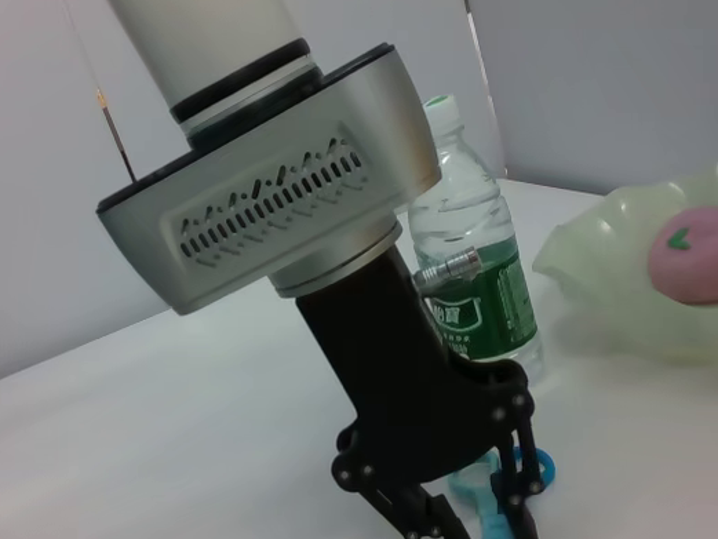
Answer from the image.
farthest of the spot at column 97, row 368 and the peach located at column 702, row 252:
The spot at column 97, row 368.
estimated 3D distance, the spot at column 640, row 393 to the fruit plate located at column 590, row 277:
110 millimetres.
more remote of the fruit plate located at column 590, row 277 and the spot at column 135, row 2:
The fruit plate located at column 590, row 277.
